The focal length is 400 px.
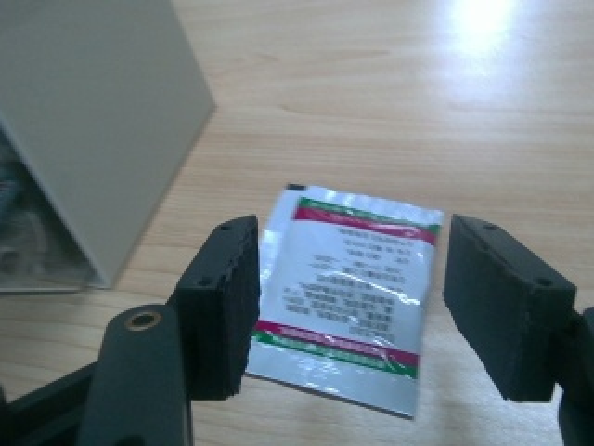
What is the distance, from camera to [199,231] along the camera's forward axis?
188 millimetres

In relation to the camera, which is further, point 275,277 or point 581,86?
point 581,86

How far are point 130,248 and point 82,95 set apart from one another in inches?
2.65

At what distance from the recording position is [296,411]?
0.133 meters

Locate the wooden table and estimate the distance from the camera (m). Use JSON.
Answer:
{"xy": [520, 119], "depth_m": 0.186}

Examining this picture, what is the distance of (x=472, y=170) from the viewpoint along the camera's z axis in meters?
0.175

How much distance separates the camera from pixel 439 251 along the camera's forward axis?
0.510 ft

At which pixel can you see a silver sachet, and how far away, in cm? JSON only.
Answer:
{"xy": [346, 296], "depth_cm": 14.4}

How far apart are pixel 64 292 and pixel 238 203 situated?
8.2 centimetres

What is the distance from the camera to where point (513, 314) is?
0.219ft

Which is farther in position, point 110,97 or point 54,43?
point 110,97

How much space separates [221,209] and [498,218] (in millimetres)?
122

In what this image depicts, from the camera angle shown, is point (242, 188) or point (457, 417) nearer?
point (457, 417)

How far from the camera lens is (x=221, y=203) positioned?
19.6 cm

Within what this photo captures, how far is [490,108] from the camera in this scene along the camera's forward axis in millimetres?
195

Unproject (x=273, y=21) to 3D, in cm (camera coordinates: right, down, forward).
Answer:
(-1.7, -14.9, 29.8)

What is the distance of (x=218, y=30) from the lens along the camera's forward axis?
30.9 cm

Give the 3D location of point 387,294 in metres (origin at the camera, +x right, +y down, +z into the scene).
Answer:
(0.032, 0.025, 0.142)

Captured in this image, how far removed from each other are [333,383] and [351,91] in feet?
0.523
